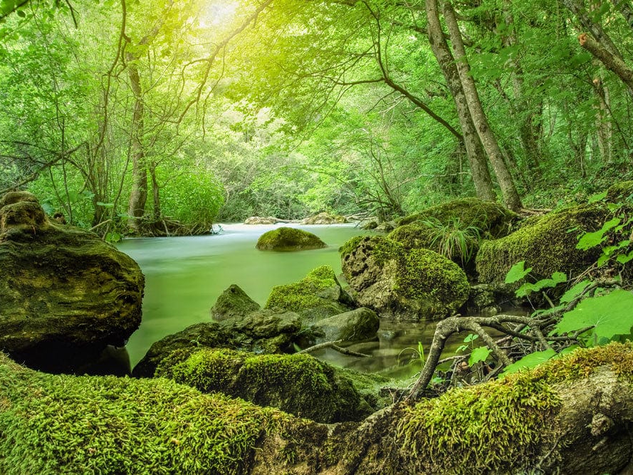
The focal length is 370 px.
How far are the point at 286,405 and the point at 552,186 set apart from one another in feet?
33.0

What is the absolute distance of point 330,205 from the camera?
26.4m

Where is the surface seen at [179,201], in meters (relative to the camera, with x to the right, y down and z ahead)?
(-6.95, -1.81, 19.03)

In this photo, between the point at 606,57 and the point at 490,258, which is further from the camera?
the point at 490,258

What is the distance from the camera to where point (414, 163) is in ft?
54.1

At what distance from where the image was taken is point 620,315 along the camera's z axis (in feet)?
4.66

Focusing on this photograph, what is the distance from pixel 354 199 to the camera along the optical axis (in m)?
19.1

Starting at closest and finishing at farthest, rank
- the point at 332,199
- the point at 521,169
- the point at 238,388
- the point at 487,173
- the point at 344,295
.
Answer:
the point at 238,388 → the point at 344,295 → the point at 487,173 → the point at 521,169 → the point at 332,199

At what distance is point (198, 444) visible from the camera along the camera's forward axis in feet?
4.25

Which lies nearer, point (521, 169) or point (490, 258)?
point (490, 258)

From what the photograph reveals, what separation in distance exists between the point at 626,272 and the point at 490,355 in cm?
208

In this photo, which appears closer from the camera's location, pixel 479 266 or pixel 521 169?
pixel 479 266

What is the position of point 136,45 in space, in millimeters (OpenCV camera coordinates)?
(-1664, -1773, 3472)

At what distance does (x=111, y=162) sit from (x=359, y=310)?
1231cm

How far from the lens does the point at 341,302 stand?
5.26m

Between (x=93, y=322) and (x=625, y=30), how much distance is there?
7.93m

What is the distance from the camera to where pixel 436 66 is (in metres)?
11.6

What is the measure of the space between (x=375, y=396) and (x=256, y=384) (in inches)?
33.3

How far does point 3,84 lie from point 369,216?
1576cm

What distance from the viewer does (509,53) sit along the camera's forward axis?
13.2 ft

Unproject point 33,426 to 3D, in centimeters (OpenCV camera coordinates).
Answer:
(-97, 65, 130)

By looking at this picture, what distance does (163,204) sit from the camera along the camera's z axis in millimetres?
18951

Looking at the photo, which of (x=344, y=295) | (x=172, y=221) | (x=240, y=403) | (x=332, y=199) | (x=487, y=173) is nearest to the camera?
(x=240, y=403)
